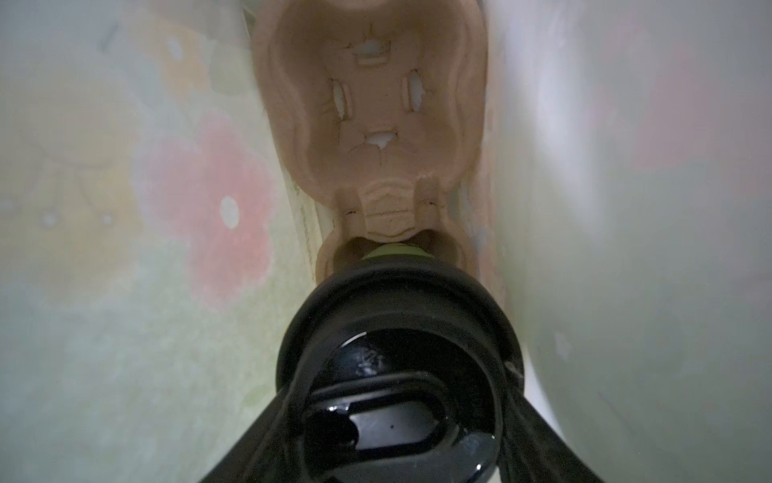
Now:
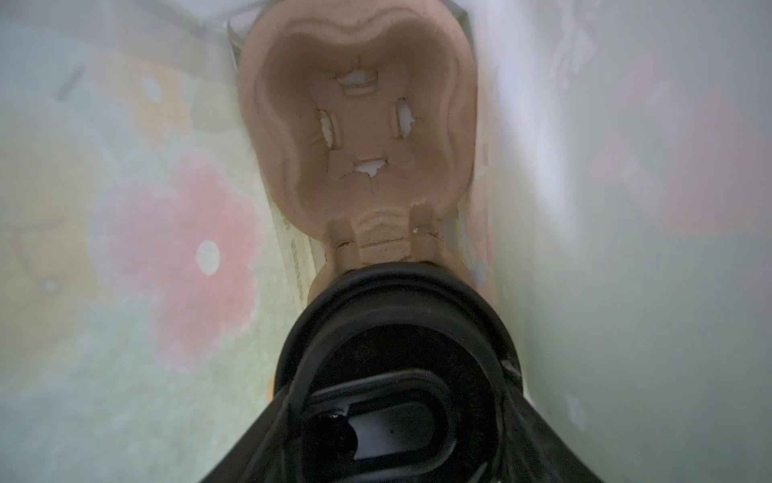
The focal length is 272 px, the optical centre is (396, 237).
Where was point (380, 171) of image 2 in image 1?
[390, 144]
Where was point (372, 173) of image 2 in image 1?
[381, 145]
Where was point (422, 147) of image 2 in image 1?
[430, 116]
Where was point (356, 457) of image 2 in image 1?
moved
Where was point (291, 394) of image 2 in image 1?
on the gripper
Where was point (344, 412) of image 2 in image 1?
moved
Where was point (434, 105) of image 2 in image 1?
[443, 74]
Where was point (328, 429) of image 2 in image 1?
moved
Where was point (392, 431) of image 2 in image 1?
moved
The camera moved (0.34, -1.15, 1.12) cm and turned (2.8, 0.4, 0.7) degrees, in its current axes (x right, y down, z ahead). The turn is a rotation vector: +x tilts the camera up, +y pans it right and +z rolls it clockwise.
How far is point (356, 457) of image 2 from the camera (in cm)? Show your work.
Match in image 1: it moved, so can't triangulate
Estimated depth ≈ 7.6 cm
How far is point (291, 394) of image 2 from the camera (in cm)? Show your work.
Match in image 1: it moves with the camera, so can't triangulate
Estimated depth ≈ 7.2 cm
